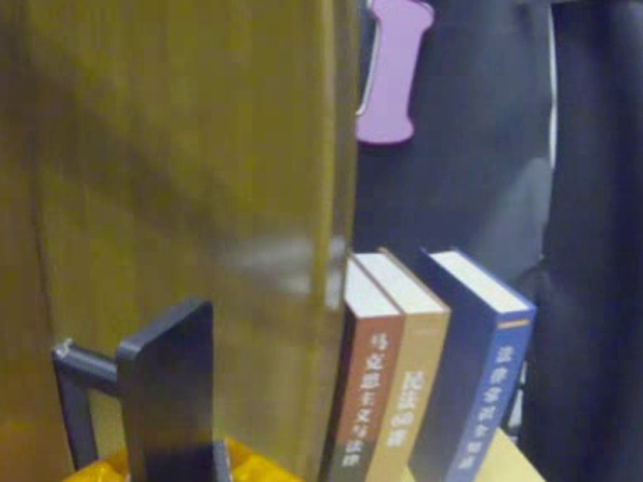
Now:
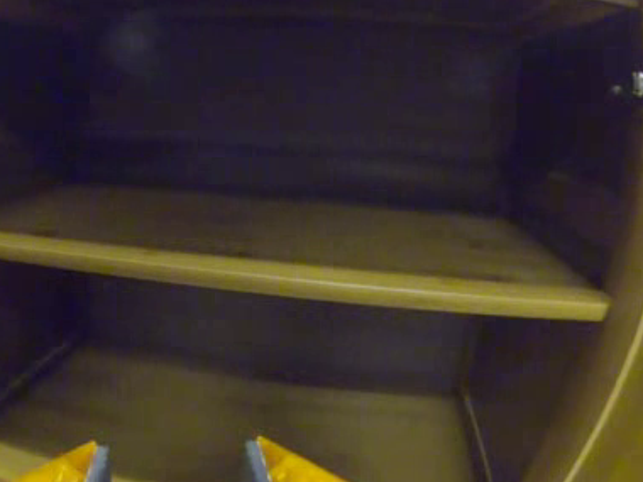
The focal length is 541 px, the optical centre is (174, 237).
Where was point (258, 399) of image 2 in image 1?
hidden
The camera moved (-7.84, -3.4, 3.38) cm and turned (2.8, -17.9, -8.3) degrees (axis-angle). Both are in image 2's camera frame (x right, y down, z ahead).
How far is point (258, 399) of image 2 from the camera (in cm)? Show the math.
In image 1: hidden, so can't triangulate
Estimated depth ~ 63.9 cm
